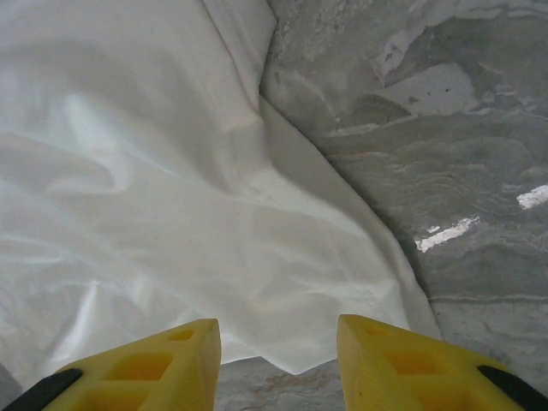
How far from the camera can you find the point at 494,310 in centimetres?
16.0

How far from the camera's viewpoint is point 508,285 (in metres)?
0.152

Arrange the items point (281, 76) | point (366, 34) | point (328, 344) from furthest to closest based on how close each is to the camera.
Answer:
point (328, 344) > point (281, 76) > point (366, 34)

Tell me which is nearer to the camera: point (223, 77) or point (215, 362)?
point (215, 362)

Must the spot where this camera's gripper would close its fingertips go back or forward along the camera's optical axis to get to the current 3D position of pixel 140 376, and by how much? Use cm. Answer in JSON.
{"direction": "back", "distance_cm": 2.0}

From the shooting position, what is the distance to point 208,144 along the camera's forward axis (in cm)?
18.5

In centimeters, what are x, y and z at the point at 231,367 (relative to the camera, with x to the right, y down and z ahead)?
(-3.5, 12.9, 26.5)

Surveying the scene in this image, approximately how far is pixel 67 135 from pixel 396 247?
0.223 metres

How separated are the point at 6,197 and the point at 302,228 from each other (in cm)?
27.8

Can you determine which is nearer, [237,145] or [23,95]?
[237,145]

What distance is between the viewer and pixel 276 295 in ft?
0.692

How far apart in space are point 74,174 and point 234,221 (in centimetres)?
13.2

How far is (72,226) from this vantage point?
10.62 inches

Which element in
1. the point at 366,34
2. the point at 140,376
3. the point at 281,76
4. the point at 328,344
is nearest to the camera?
the point at 140,376

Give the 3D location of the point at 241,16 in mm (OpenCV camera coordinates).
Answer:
(-15, -86, 150)

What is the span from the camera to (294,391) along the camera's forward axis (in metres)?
0.245

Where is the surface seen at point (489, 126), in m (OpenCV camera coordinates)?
(0.084, -0.031, 0.130)

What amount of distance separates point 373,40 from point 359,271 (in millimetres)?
112

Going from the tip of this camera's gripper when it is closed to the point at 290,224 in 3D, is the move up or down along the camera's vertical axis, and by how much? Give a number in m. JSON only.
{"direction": "up", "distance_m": 0.025}

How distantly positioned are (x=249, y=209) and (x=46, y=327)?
33.7 cm

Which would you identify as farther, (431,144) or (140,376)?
(431,144)

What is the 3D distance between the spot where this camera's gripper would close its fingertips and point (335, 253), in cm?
9.4

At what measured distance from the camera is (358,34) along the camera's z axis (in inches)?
5.31

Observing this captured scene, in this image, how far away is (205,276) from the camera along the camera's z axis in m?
0.231

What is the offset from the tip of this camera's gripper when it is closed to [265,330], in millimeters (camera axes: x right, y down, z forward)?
(-7, 50, 135)

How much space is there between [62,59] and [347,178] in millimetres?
186

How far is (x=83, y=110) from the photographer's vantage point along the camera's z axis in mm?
212
